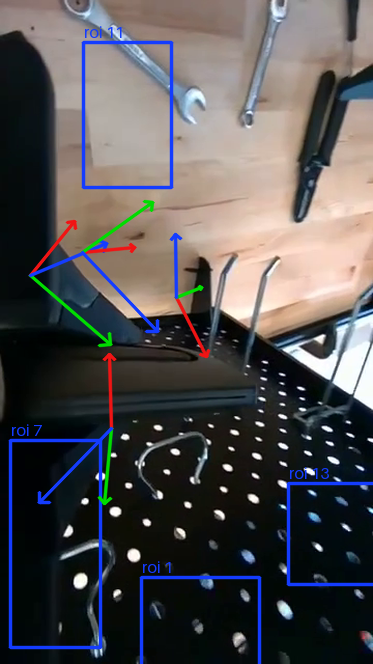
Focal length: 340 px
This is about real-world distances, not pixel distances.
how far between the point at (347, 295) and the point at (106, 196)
approximately 482 millimeters
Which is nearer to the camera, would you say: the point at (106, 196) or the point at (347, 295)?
the point at (106, 196)
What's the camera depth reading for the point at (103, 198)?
approximately 326 millimeters
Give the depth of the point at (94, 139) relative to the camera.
approximately 298 millimeters
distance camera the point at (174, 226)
approximately 379 millimeters
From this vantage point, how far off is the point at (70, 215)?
approximately 319 millimeters
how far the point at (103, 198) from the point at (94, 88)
approximately 87 millimeters
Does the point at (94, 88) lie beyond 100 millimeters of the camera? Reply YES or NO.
YES
